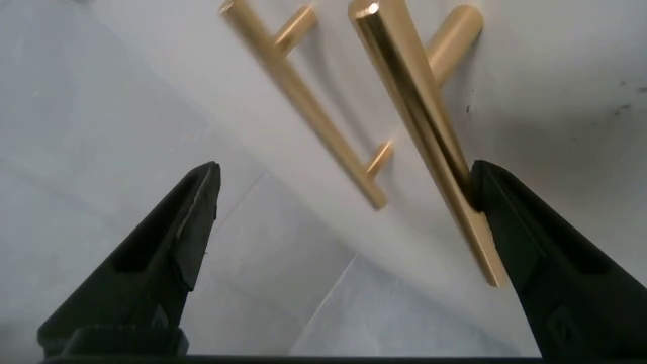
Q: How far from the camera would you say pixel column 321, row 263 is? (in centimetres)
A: 80.8
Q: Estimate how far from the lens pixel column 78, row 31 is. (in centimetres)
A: 42.2
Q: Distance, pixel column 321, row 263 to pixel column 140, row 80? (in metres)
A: 0.544
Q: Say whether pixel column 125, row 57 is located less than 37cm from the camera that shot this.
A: No
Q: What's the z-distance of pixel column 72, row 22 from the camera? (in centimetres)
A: 41.8
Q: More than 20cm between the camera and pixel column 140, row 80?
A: Yes
